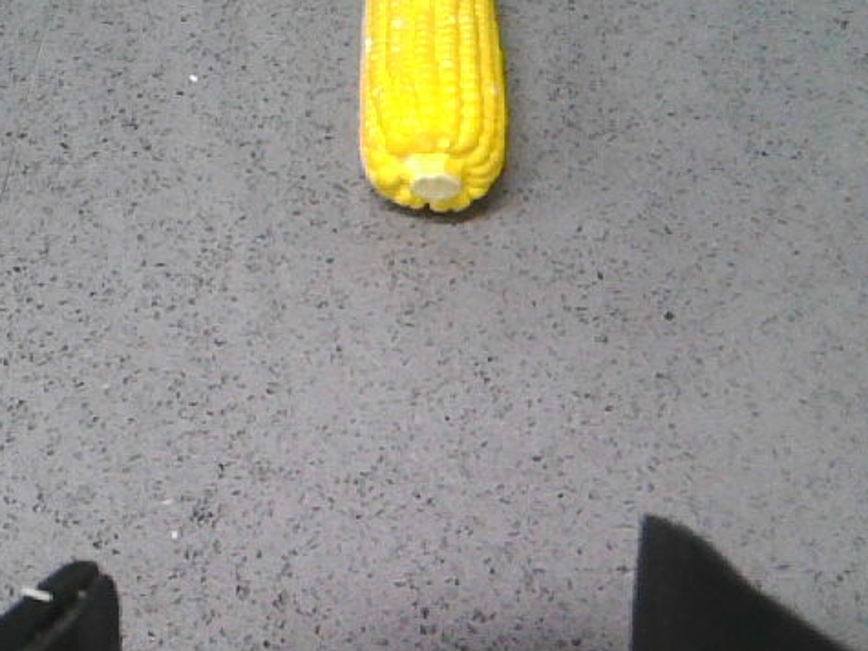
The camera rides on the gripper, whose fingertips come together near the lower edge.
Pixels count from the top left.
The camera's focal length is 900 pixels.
Prompt: I'm the arm. In my wrist camera, how far is the corn above or below where I'm pointing in centimetres? Just the number. Count up as positive.
Response: 6.2

Prompt: Looking at the image, how far left or right of the fingertips is the corn in centimetres? Just the number. Positive means right.
Response: 1.8

Prompt: How far must I push the gripper forward so the fingertips line up with the corn in centimetres? Just the number.
Response: 22.3

